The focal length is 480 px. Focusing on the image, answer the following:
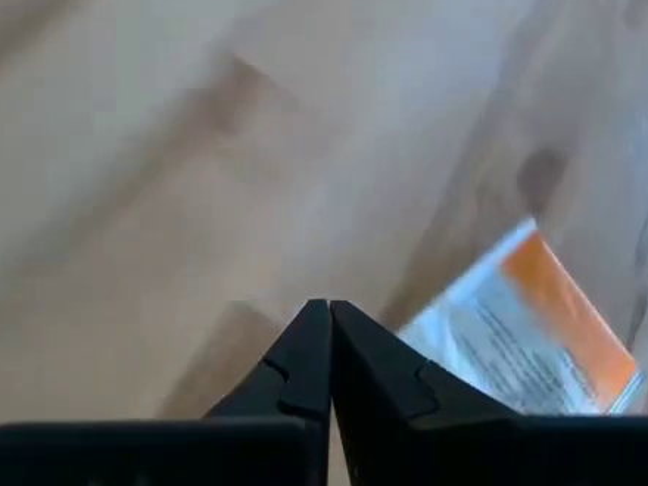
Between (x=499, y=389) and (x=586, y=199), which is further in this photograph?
(x=586, y=199)

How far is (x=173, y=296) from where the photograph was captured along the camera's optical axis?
0.122m

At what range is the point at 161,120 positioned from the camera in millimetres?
134

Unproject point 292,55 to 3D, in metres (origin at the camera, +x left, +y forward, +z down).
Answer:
(0.011, 0.157, -0.062)

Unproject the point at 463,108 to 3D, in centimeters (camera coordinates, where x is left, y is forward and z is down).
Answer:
(-5.0, 17.7, -4.9)

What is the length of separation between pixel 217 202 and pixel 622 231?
0.502 feet

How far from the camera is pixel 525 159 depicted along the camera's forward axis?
0.594 feet

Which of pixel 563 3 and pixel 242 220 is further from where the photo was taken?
pixel 563 3

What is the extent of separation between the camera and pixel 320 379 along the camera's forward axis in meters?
0.069

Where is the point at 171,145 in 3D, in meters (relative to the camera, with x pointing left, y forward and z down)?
(0.044, 0.133, -0.028)

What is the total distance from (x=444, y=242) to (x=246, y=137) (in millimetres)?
71

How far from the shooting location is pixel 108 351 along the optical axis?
112 millimetres

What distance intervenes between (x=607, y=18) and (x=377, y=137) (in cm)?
14.6

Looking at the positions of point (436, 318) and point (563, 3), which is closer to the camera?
point (436, 318)

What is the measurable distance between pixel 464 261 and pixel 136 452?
0.138 meters

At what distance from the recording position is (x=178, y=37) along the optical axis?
143mm

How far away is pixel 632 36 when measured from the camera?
0.228m

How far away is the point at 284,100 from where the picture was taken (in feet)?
0.495

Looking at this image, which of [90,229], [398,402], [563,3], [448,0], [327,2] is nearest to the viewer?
[398,402]

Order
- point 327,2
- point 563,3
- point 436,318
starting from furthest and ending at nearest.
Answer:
point 563,3, point 327,2, point 436,318

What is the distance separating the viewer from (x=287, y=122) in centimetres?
14.9

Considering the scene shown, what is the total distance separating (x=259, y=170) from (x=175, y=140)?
0.026 metres
